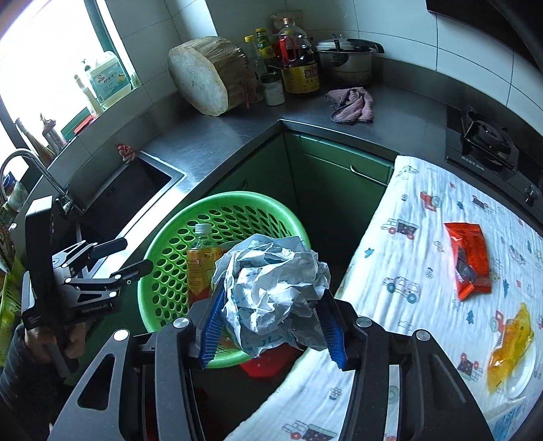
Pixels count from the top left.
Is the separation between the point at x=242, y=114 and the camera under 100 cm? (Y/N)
Y
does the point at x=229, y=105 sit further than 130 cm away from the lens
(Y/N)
N
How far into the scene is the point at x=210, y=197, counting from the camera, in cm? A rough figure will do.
35
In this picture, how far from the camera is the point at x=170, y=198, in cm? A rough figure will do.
43
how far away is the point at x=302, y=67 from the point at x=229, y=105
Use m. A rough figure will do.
0.26
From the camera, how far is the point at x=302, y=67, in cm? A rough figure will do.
52
